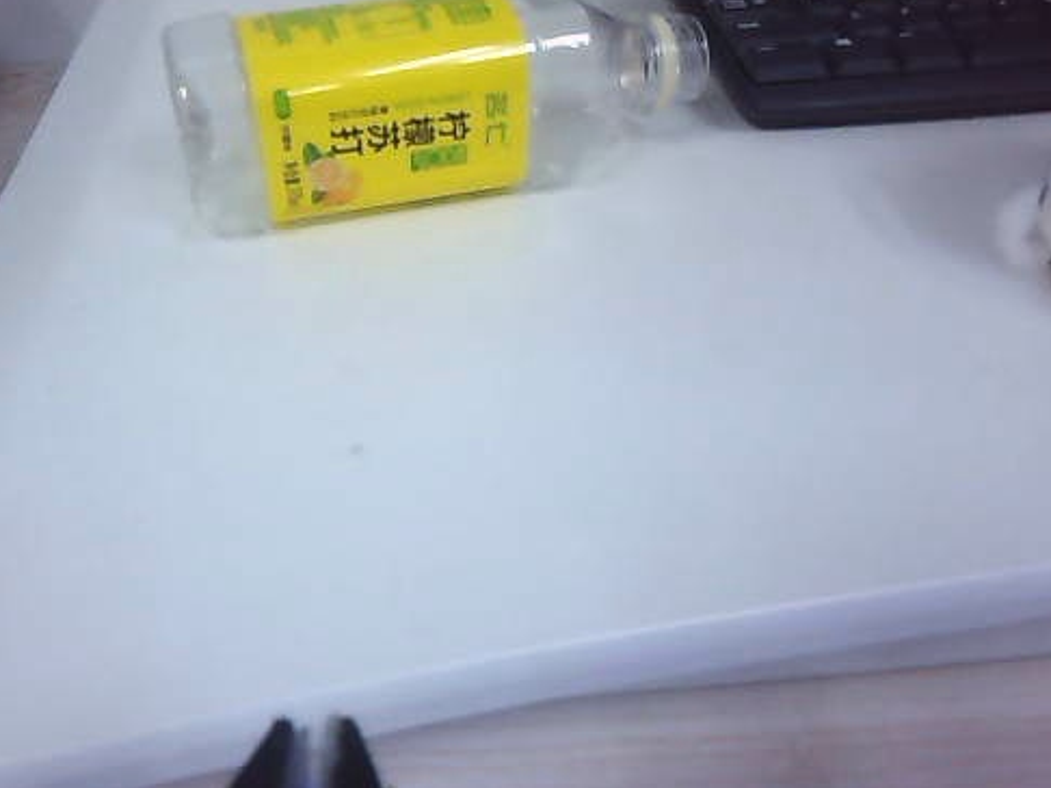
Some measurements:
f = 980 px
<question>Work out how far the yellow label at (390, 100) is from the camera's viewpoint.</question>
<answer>292mm</answer>
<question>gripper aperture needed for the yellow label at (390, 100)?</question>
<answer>82mm</answer>
